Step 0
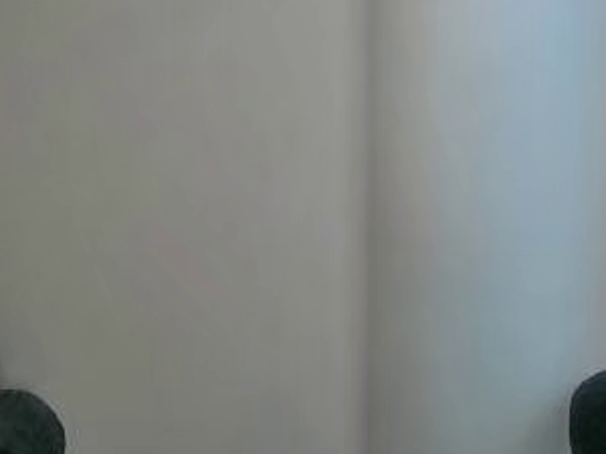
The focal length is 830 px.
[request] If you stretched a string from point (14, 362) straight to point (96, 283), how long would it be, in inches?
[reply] 7.9
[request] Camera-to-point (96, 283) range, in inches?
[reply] 33.3
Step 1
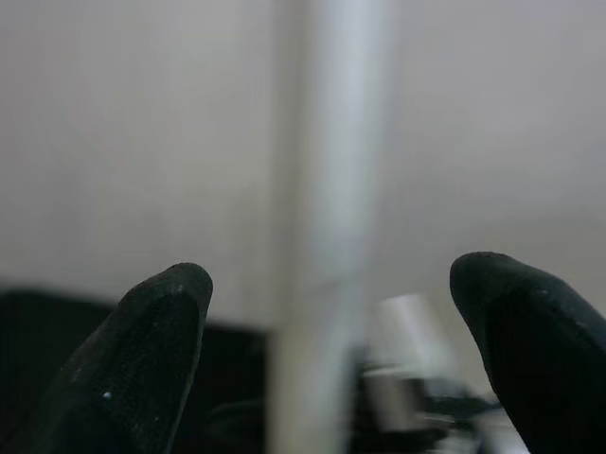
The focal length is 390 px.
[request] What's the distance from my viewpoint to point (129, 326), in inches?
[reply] 2.7
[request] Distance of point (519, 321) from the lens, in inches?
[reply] 2.9
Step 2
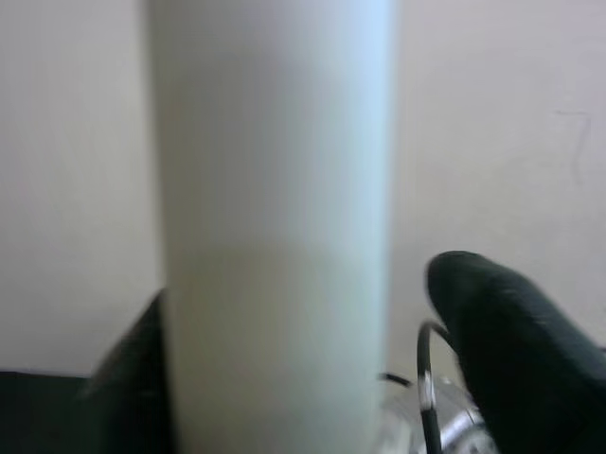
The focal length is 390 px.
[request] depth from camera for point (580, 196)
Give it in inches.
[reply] 17.0
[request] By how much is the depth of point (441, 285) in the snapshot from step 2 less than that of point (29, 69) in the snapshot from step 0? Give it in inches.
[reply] 29.9
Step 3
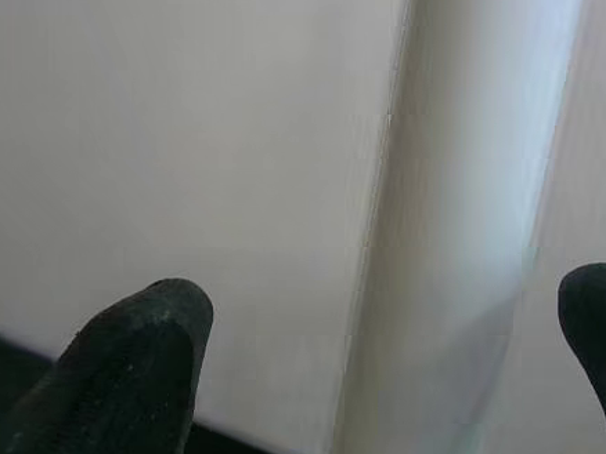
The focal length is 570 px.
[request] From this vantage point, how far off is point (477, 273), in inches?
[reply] 3.5
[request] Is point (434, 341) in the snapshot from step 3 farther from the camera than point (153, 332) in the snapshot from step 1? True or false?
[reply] true
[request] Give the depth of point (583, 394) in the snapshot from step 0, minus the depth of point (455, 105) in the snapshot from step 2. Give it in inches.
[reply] -11.9
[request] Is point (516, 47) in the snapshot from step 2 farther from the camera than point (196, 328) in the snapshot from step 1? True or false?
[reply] true
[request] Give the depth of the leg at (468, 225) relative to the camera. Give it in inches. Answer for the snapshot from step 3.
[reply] 3.5
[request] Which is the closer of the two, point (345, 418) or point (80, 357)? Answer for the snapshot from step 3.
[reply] point (80, 357)
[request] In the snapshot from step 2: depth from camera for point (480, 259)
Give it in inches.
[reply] 3.5
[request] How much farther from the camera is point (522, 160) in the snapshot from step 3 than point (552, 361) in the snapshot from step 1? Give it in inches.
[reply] 0.9
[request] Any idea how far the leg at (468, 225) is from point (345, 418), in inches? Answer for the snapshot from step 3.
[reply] 1.7
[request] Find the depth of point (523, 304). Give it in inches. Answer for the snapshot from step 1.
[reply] 2.9
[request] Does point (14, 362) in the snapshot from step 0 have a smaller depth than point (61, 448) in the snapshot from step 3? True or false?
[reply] false
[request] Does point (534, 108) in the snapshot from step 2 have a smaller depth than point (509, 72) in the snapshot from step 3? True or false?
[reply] false
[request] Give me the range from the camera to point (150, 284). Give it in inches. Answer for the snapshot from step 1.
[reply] 3.2
